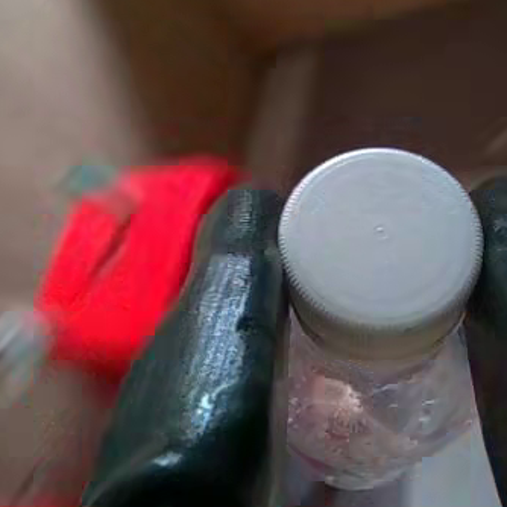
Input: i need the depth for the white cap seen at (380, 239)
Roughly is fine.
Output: 8 cm
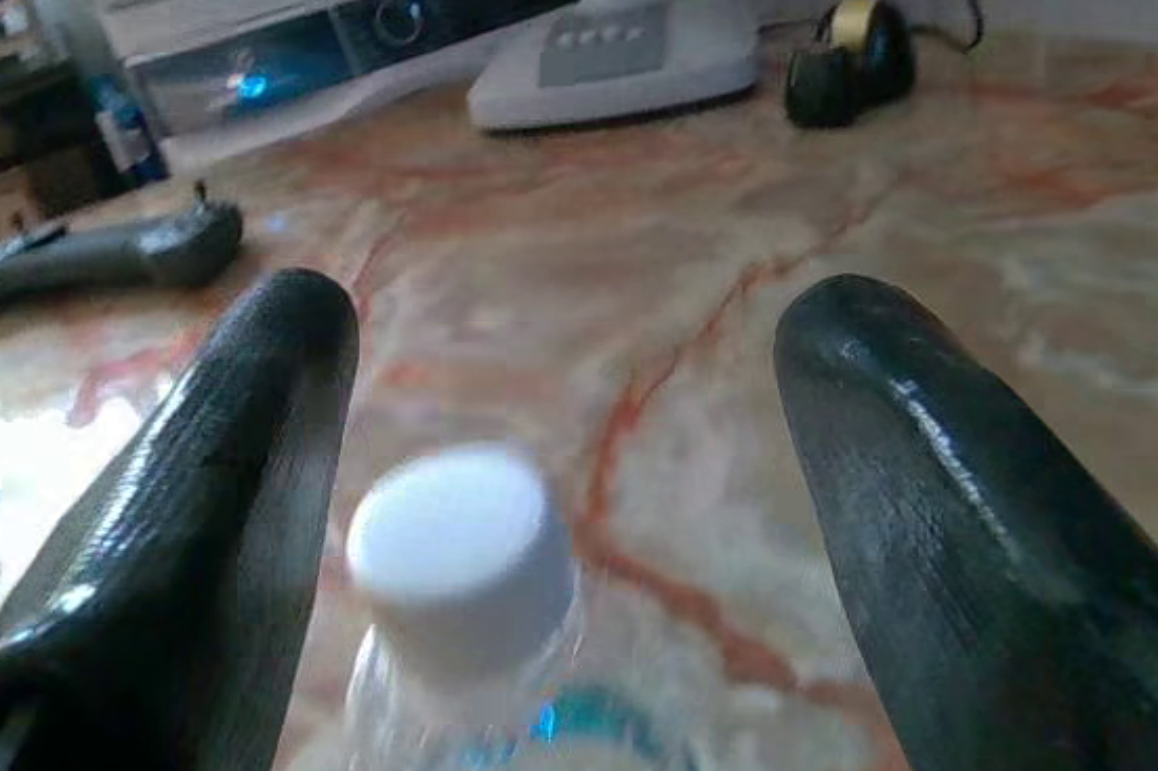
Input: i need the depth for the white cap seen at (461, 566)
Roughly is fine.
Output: 11 cm
